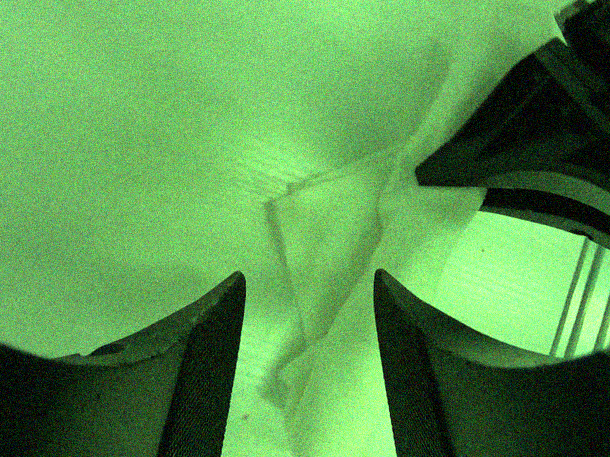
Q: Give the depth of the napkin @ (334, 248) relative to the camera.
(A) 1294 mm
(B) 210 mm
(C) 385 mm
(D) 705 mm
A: B
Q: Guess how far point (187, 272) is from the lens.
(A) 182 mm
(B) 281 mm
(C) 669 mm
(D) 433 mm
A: A
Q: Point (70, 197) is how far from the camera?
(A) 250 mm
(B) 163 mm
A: B
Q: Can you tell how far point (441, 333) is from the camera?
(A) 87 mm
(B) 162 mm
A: A
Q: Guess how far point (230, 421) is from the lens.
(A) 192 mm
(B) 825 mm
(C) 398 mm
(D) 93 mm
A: A
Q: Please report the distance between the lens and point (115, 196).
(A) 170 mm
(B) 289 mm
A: A
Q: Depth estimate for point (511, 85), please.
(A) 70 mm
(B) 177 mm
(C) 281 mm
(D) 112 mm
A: B
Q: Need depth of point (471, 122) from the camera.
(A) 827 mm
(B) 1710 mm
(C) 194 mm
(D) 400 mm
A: C
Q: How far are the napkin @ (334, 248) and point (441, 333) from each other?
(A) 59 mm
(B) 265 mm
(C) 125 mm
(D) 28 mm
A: C
